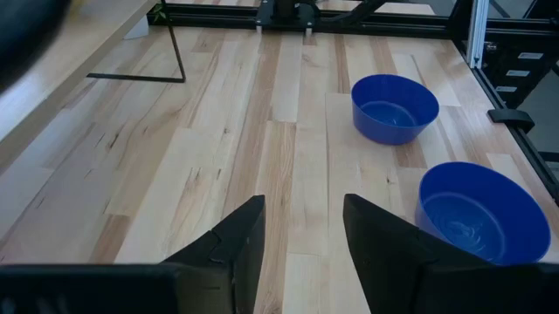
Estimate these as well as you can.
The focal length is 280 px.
(1) Operator question: is the glossy blue mini bowl at (478, 212) to the gripper's left in this view?
Solution: No
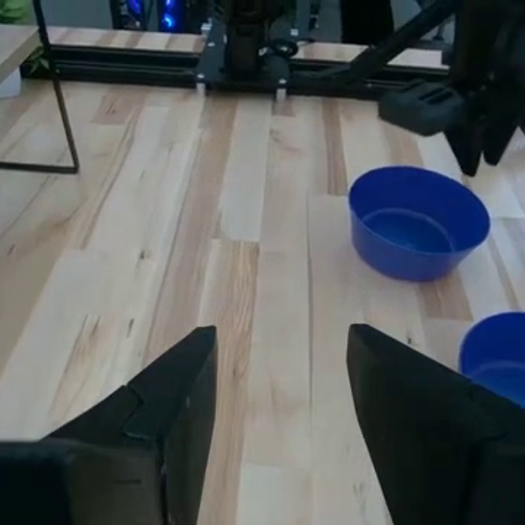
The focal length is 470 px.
(2) Operator question: is the blue mini bowl at (420, 219) to the gripper's left in this view?
Solution: No
